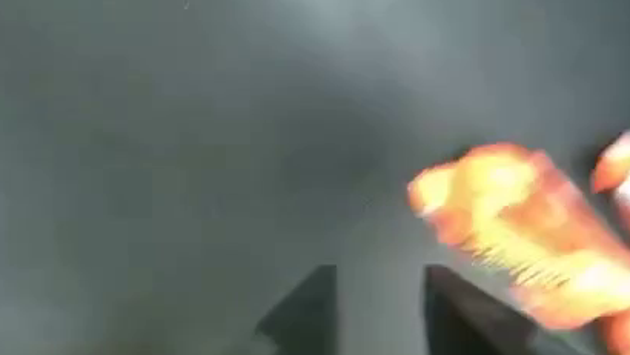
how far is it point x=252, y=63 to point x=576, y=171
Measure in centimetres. Roughly 11.8 centimetres
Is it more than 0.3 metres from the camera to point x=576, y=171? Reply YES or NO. NO
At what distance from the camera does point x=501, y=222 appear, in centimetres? Roughly 14.9 centimetres
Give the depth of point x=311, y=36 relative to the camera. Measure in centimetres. Roughly 16.6 centimetres
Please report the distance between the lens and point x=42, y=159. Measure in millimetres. Roughly 174 millimetres
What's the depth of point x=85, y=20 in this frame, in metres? Roughly 0.167 metres
